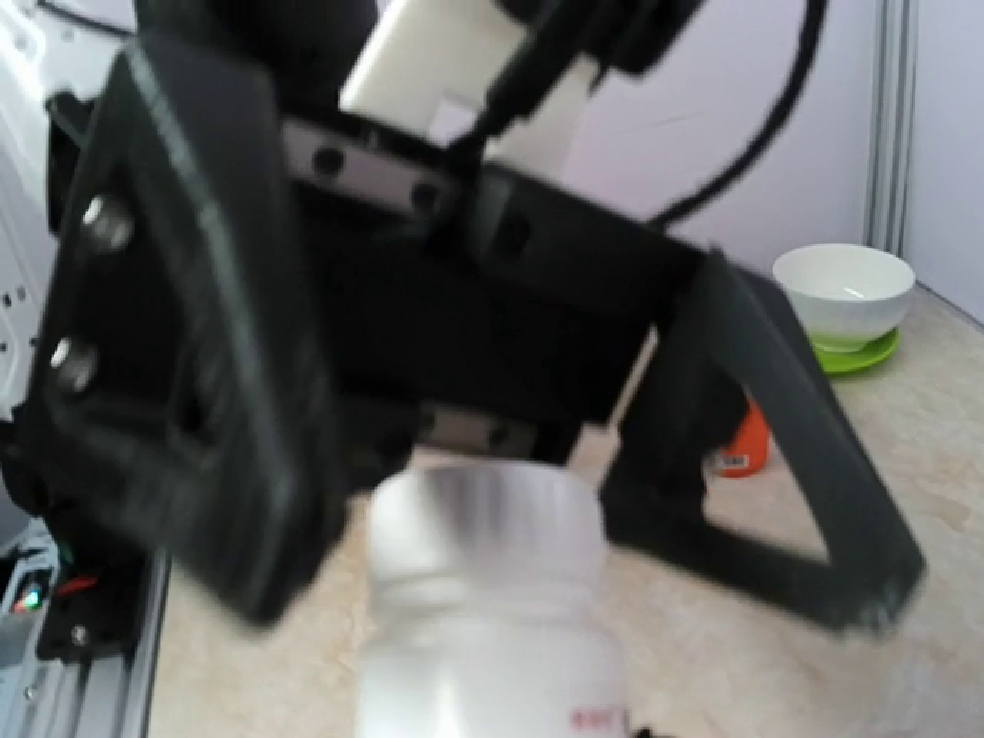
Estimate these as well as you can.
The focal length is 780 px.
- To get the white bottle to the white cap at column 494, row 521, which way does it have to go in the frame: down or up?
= up
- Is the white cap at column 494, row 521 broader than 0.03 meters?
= No
